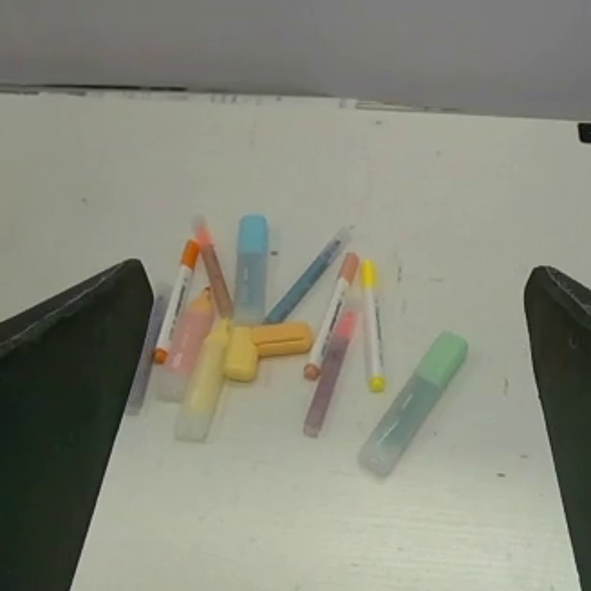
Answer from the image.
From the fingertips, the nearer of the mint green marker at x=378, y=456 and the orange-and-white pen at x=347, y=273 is the mint green marker.
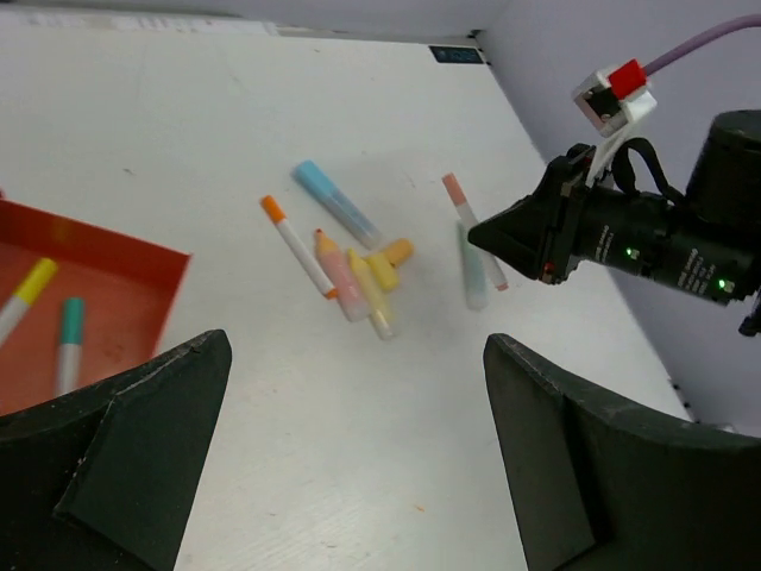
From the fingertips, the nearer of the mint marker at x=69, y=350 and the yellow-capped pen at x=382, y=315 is the mint marker.
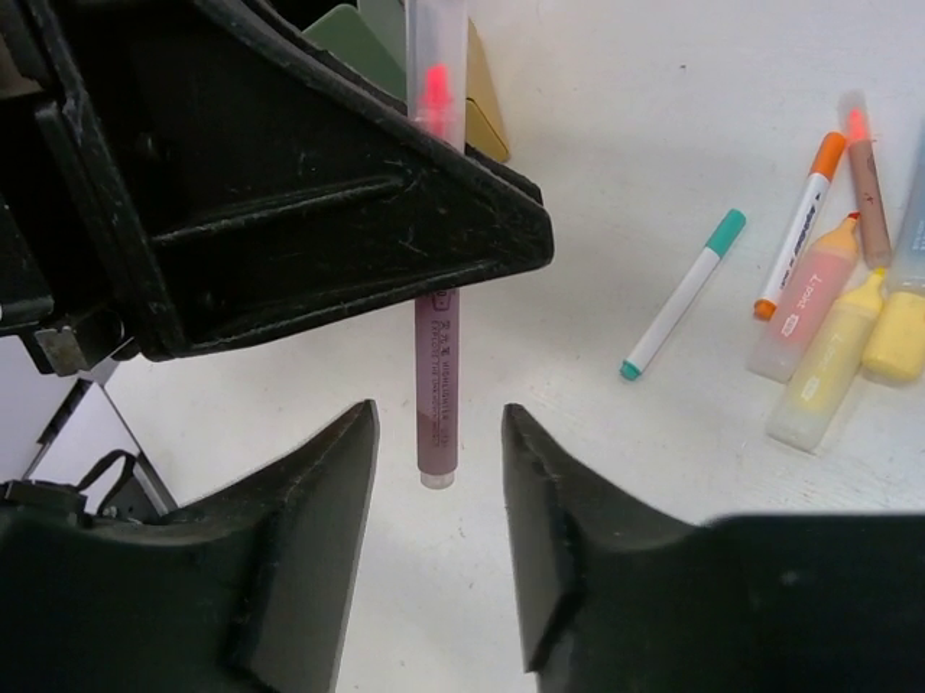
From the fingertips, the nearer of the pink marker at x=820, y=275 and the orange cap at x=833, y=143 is the pink marker.
